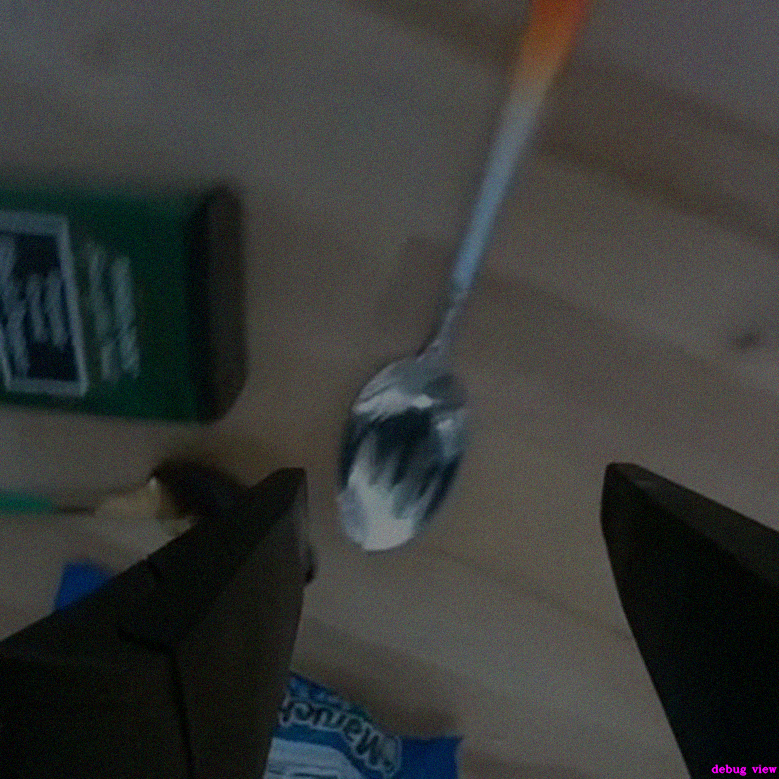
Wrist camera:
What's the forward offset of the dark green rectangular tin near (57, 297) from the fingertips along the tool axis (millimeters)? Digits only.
68

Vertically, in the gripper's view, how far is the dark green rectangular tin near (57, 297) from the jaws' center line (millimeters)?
up by 16

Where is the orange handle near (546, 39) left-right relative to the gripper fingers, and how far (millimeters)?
right by 22

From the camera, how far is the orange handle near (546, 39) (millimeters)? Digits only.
161

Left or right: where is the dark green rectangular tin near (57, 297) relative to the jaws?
left

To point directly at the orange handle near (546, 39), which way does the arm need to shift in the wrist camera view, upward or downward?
up

